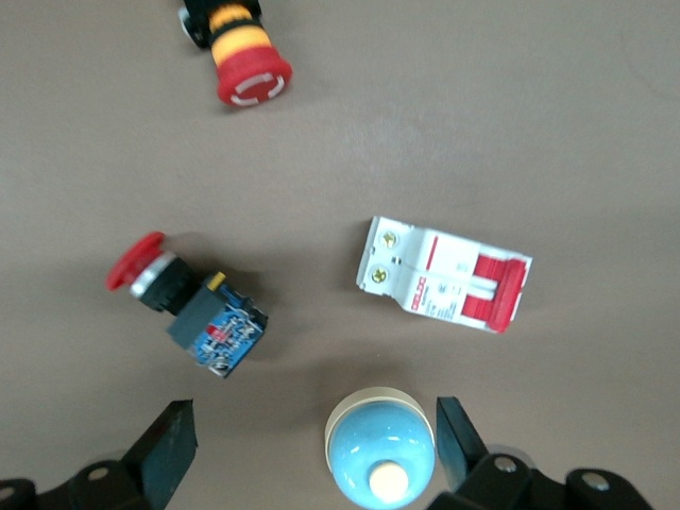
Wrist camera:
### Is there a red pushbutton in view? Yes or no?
yes

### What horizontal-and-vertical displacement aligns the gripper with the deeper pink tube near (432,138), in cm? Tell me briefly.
The camera can't see the deeper pink tube from here.

